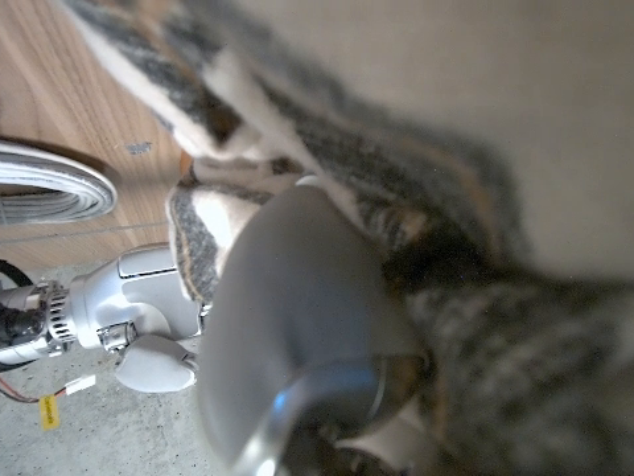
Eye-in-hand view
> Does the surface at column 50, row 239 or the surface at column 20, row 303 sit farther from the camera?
the surface at column 50, row 239
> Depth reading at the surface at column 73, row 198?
33.1 cm
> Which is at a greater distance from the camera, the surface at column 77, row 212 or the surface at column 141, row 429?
the surface at column 141, row 429
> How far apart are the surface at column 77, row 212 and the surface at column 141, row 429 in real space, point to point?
53.2 cm
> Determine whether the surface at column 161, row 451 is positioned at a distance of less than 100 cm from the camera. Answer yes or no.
yes
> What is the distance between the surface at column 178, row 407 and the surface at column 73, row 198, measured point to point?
54.8 cm
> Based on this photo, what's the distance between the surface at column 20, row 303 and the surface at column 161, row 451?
55.8 cm
